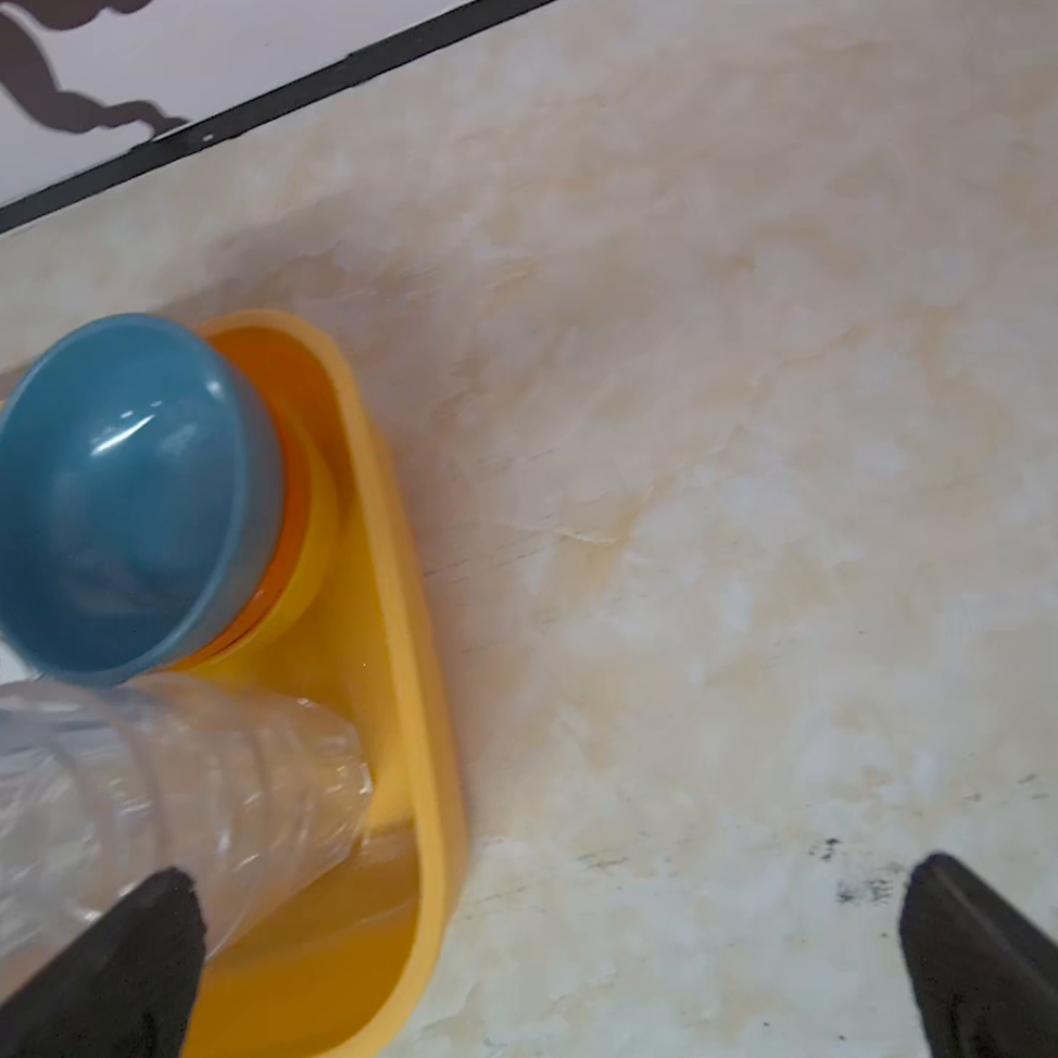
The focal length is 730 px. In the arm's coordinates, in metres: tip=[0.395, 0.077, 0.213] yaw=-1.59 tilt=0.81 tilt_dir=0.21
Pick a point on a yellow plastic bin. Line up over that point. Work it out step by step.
Yellow plastic bin: at (309, 994)
Going straight down, the gripper lands at: (666, 795)
Error right in the picture ≈ -0.129 m
Error up in the picture ≈ -0.061 m
Picture right, in the arm's axes = (cos(yaw), sin(yaw)) = (cos(-1.59), sin(-1.59)) = (-0.019, -1.000)
Picture up, in the arm's axes = (-sin(yaw), cos(yaw)) = (1.000, -0.019)
Move = error right × picture right + error up × picture up = -0.129 × (-0.019, -1.000) + (-0.061) × (1.000, -0.019) = (-0.059, 0.130) m
Goal = tip + move = (0.395, 0.077) + (-0.059, 0.130) = (0.336, 0.207) m
Distance to move = √((-0.059)² + 0.130²) = 0.143 m
Lined up before moving (within 0.02 m)? 0.143 ≥ 0.02, so no
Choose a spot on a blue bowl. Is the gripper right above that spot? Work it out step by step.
Blue bowl: at (127, 496)
Going straight down, the gripper lands at: (666, 795)
Error right in the picture ≈ -0.192 m
Error up in the picture ≈ 0.102 m
Picture right, in the arm's axes = (cos(yaw), sin(yaw)) = (cos(-1.59), sin(-1.59)) = (-0.019, -1.000)
Picture up, in the arm's axes = (-sin(yaw), cos(yaw)) = (1.000, -0.019)
Move = error right × picture right + error up × picture up = -0.192 × (-0.019, -1.000) + 0.102 × (1.000, -0.019) = (0.106, 0.190) m
Goal = tip + move = (0.395, 0.077) + (0.106, 0.190) = (0.501, 0.267) m
Distance to move = √(0.106² + 0.190²) = 0.218 m
Lined up (within 0.02 m)? 0.218 ≥ 0.02, so no
